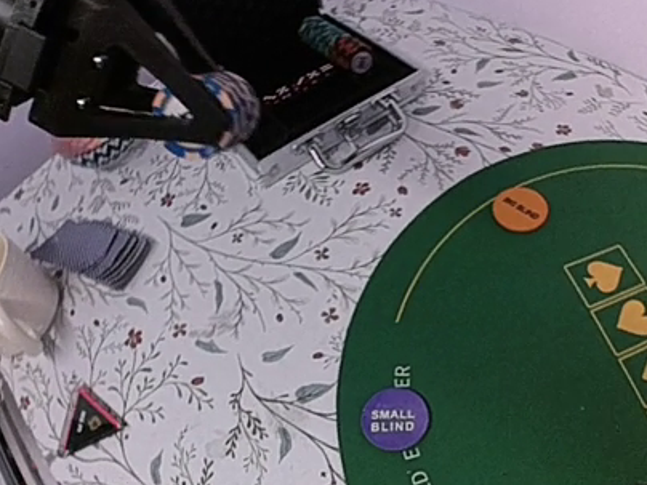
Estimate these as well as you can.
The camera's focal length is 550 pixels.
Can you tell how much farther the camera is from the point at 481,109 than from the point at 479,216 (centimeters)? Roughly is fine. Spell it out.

Nine centimetres.

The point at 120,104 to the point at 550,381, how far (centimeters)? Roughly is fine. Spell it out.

Thirty-two centimetres.

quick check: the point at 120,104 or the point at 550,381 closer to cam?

The point at 120,104.

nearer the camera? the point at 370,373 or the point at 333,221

The point at 370,373.

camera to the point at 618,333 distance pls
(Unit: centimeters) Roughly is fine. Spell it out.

Thirty-six centimetres.

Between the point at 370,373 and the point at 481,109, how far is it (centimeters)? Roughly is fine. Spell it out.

Thirty-one centimetres.

